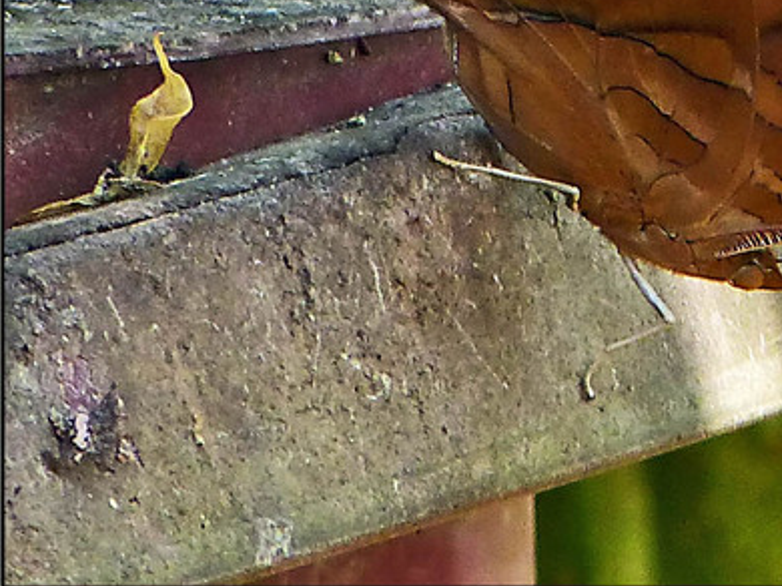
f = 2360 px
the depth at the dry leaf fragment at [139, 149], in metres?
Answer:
0.285 metres
